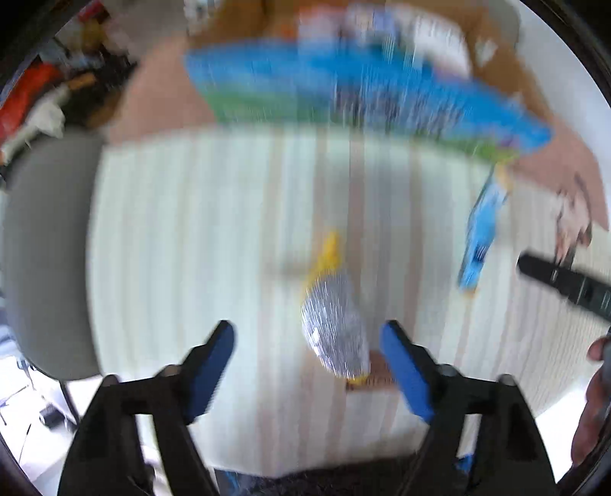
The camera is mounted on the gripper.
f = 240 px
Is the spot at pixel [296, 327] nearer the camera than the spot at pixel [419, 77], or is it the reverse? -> the spot at pixel [419, 77]
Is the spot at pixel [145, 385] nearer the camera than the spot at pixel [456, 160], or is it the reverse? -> the spot at pixel [145, 385]
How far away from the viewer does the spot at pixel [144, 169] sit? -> around 208 mm
